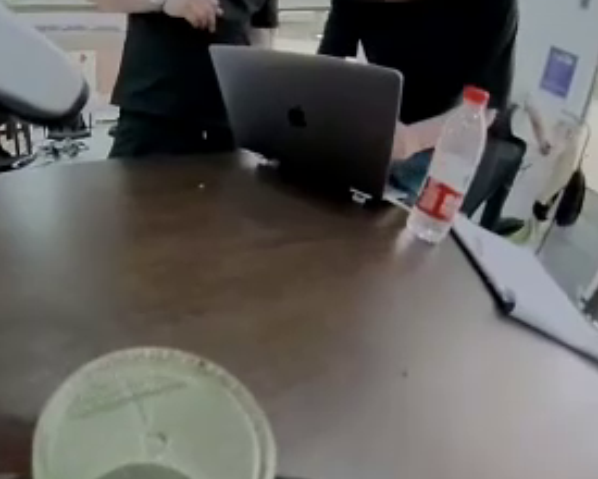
Input: Locate the dark wooden worktop and estimate the distance from the camera (millimeters). Answer in JSON.
Output: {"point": [325, 295], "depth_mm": 318}
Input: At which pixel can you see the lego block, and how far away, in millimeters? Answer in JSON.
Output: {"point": null, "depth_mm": null}
Input: Could you work out the distance between the spot at x=175, y=11 and the spot at x=216, y=188? Answer in millimeters. Answer in JSON.
Output: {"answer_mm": 505}
Input: Straight-line distance, the spot at x=248, y=236 to the spot at x=329, y=146? Answer in millimeters. Answer in JSON.
Output: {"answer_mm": 251}
